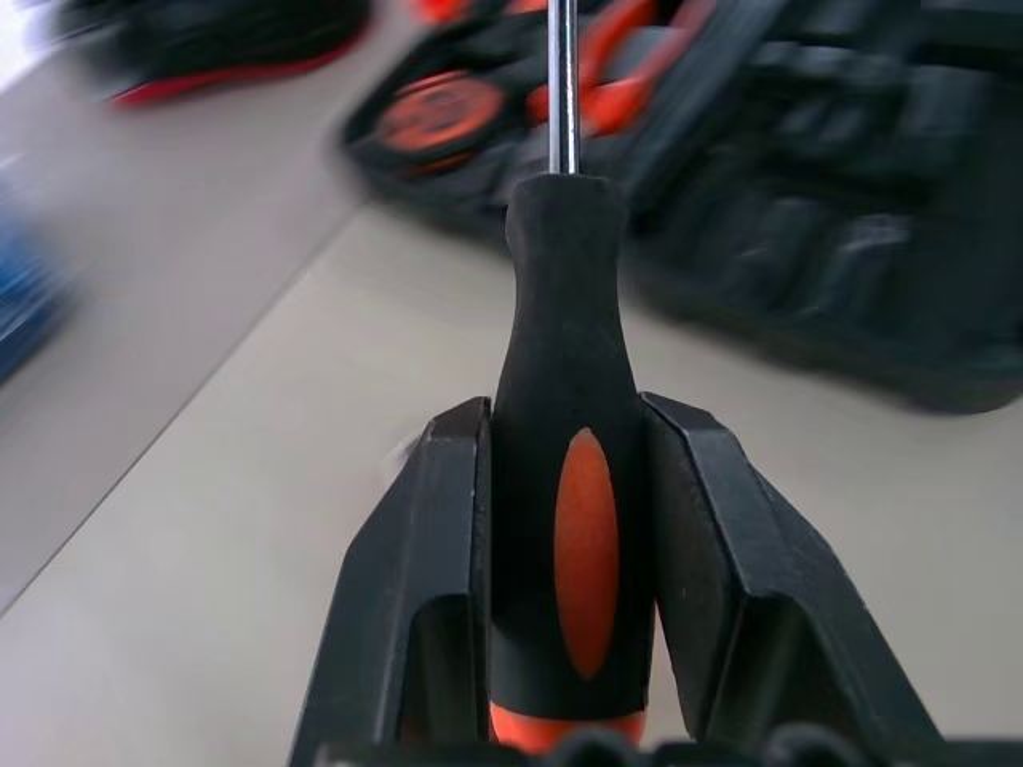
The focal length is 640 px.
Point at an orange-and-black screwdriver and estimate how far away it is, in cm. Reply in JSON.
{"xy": [573, 582], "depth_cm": 7.7}
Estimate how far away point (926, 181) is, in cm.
21.6
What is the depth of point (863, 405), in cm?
19.6
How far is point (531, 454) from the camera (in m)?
0.082
